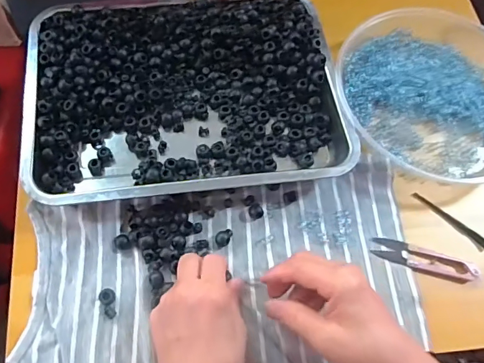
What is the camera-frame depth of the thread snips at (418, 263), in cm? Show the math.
Edge pixels: (371, 242), (479, 277)
Actual span across the line of sight ≈ 11.7 cm
Apparent span = √((479 - 371)² + (277 - 242)²) = 114 px
Focal length ≈ 430 px
Distance = focal length × actual span / apparent span = 430 × 11.7 / 114 = 44.1 cm
